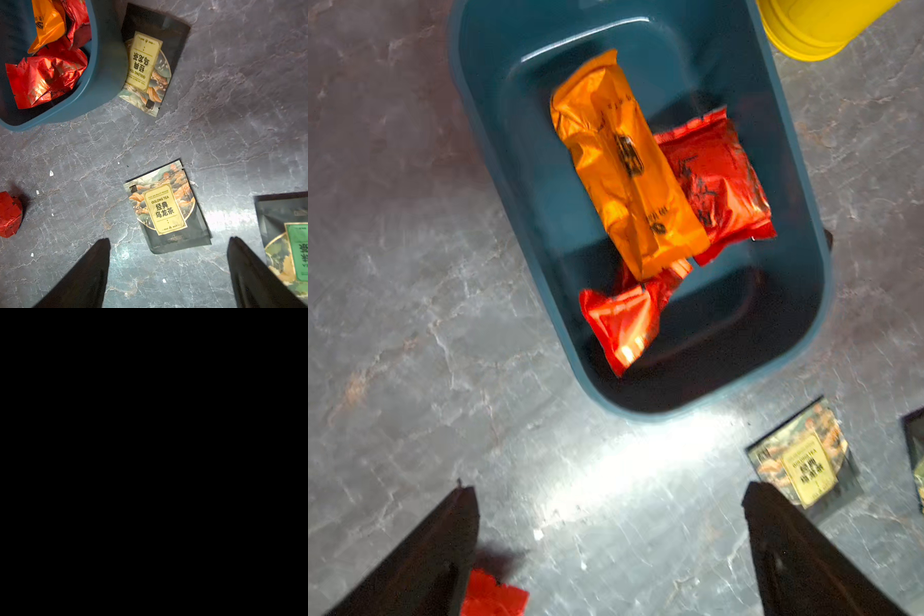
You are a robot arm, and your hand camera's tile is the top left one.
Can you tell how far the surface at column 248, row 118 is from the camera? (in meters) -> 0.155 m
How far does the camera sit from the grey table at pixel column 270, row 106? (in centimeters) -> 14.6 cm
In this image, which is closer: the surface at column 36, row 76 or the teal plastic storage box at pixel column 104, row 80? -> the teal plastic storage box at pixel column 104, row 80
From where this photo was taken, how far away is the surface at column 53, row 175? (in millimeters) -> 277 mm
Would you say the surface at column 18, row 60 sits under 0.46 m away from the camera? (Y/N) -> Y
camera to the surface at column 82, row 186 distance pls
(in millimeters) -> 255 mm
